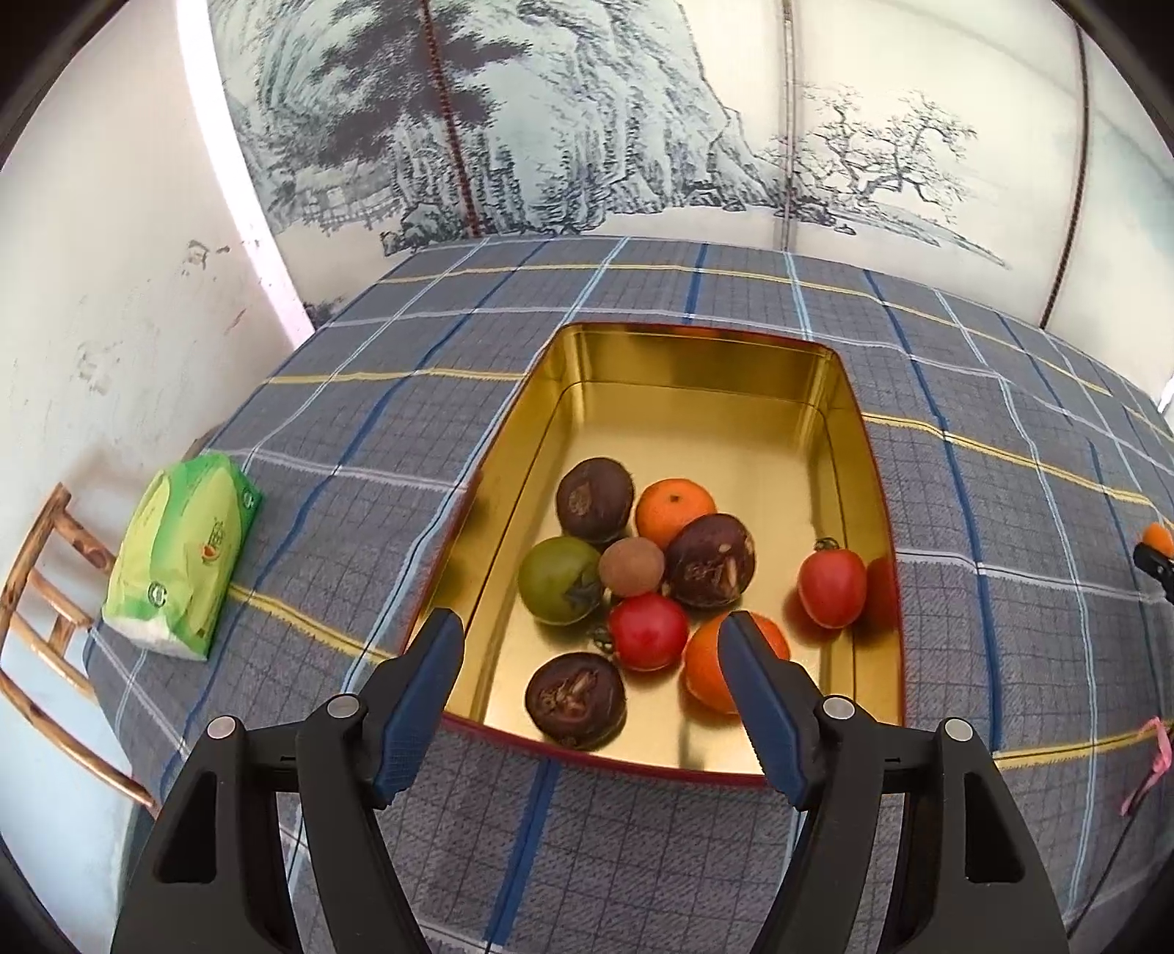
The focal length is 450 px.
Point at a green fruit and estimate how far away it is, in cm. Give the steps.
Position in the image: (560, 588)
Endpoints: (555, 537), (563, 624)
Apparent size = sqrt((563 - 555)**2 + (624 - 537)**2) = 87 px
Physical size ~ 3.6 cm
Depth = focal length * physical size / apparent size = 450 * 3.6 / 87 = 18.6 cm
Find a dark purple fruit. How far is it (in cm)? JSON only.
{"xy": [577, 700], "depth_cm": 15.2}
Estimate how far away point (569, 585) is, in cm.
17.5
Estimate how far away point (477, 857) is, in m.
0.13
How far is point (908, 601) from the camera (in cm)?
18.1
